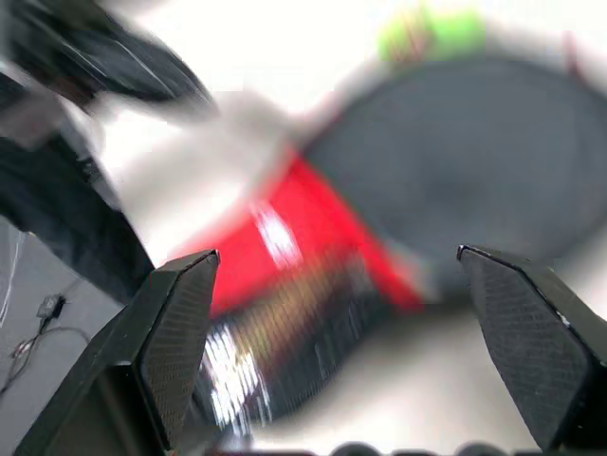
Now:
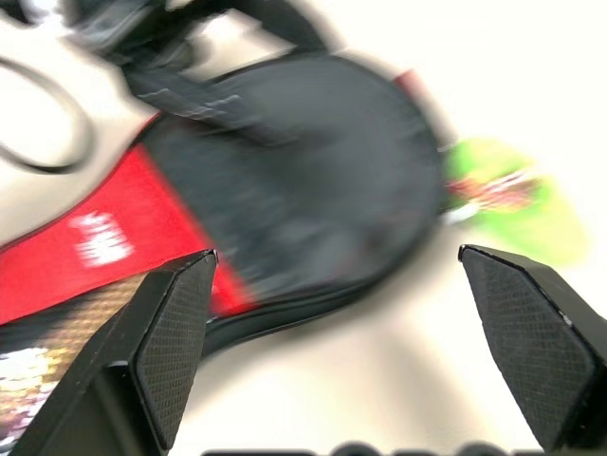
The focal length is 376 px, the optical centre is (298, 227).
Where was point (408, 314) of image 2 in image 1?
out of view
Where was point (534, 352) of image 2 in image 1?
on the gripper
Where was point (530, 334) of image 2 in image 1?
on the gripper
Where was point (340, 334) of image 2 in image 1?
hidden
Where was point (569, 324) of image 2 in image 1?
on the gripper
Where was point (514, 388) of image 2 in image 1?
on the gripper
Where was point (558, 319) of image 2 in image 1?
on the gripper
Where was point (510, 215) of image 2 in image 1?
out of view
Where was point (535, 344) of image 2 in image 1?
on the gripper
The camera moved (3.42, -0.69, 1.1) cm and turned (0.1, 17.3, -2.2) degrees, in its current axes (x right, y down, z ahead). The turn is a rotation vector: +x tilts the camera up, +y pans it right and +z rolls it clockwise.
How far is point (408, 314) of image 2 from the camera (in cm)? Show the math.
In image 1: out of view, so can't triangulate
Estimated depth ≈ 18.3 cm
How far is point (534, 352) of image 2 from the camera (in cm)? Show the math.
In image 1: it moves with the camera, so can't triangulate
Estimated depth ≈ 7.2 cm
